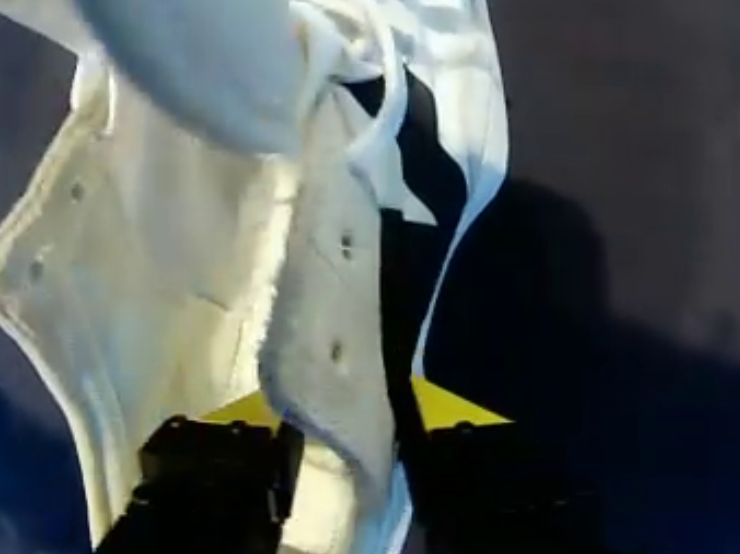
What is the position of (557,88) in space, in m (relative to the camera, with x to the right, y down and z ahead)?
(0.073, -0.070, 0.156)

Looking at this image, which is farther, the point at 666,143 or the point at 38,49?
the point at 38,49

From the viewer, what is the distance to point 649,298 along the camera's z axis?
154 mm

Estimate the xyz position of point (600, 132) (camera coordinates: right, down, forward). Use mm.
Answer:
(89, -52, 154)

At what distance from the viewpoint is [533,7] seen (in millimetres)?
155

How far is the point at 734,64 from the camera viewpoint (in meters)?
0.14

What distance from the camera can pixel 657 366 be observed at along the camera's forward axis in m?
0.15

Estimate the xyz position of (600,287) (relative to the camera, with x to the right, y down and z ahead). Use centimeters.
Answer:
(8.6, 0.6, 15.7)

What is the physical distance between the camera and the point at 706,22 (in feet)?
0.46

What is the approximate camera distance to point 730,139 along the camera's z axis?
0.473 feet

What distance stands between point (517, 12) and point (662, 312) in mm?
132

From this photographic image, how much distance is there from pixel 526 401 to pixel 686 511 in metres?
0.11

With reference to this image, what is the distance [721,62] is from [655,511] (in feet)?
0.65

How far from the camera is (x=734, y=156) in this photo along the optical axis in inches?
5.69

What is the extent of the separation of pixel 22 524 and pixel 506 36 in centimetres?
39.7

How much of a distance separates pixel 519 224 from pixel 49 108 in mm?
240

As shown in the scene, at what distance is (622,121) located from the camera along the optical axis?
15.2 cm

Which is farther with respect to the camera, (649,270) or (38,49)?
(38,49)

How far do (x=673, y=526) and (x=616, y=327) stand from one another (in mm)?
108

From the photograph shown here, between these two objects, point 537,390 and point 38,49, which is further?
point 38,49

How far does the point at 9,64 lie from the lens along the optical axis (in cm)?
19.7
